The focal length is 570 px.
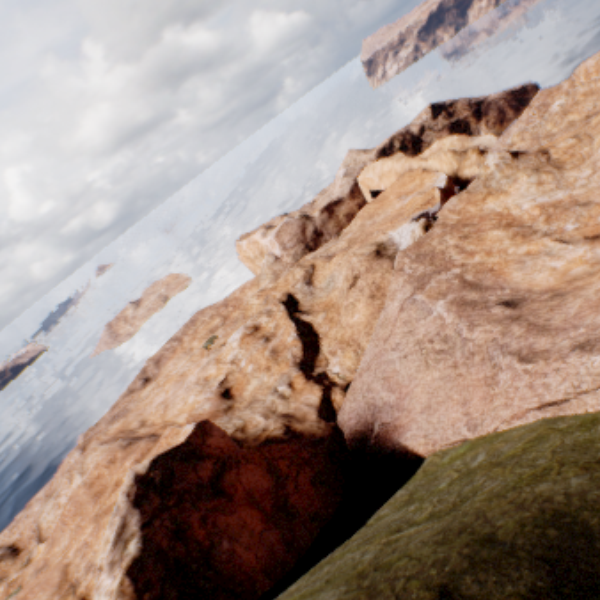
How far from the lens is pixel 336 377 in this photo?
131 feet

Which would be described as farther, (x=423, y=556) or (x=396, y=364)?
(x=396, y=364)

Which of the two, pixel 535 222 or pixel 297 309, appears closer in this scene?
pixel 535 222

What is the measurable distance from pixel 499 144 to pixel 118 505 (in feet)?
187

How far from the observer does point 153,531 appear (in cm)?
2034

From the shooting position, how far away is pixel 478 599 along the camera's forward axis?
1046 centimetres

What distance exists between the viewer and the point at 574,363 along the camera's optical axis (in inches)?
815

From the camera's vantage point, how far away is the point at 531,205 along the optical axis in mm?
36471

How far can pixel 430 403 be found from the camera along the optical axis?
28639 millimetres

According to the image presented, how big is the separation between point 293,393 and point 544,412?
20.7 meters

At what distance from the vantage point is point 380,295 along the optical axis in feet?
136

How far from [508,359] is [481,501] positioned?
9.43 meters

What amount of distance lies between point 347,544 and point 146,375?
54.3 m

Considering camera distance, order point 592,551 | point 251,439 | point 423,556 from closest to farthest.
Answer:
point 592,551, point 423,556, point 251,439

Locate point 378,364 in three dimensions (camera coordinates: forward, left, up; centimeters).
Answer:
(3478, -505, -405)

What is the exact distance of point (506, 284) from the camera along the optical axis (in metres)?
29.6

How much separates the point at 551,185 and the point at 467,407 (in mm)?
19961

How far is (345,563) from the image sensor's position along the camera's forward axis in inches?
636

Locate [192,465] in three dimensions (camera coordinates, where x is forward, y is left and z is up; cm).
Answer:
(2491, 440, -711)

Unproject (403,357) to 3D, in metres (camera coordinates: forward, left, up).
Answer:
(32.80, -6.24, -3.43)

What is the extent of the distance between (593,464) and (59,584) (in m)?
21.6

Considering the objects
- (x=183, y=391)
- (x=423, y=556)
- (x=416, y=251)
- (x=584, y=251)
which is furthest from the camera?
(x=183, y=391)
